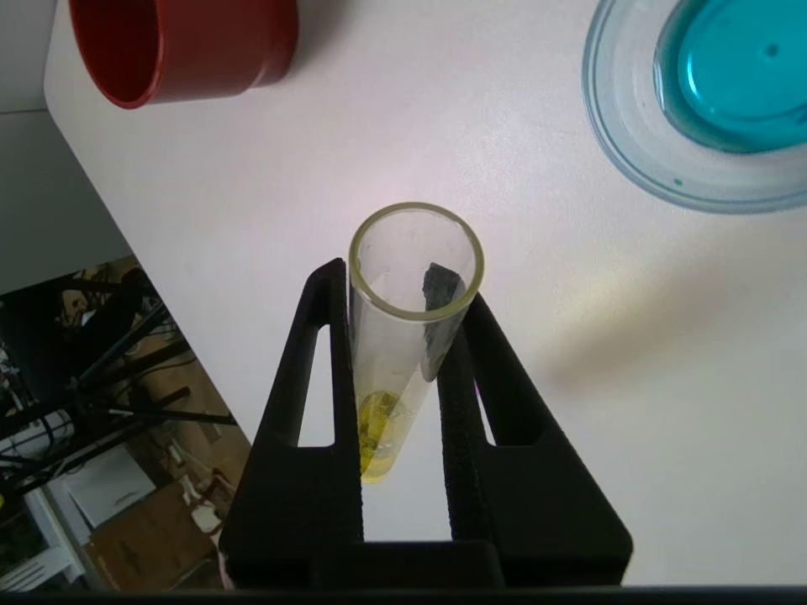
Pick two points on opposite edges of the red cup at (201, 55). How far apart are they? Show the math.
Physical size ≈ 11.1 cm
Endpoints: (81, 55), (294, 55)
Size in pixels = 294 − 81 = 213 px
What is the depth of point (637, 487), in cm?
25.2
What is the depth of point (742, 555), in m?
0.231
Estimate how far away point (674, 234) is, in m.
0.210
